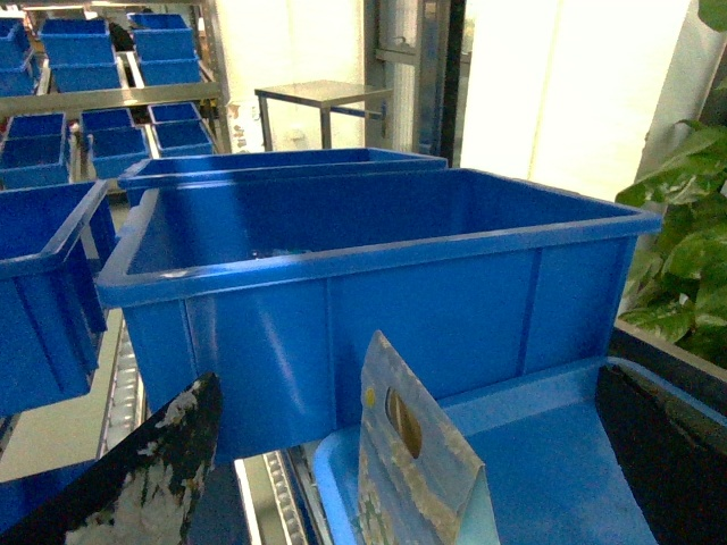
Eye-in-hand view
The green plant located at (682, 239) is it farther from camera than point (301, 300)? yes
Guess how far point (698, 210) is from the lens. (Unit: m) 1.00 m, roughly.
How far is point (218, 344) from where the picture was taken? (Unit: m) It's about 0.31 m away.
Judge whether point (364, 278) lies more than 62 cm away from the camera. no
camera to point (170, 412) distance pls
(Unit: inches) Approximately 3 in.
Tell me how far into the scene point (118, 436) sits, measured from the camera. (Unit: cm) Estimated at 44 cm.
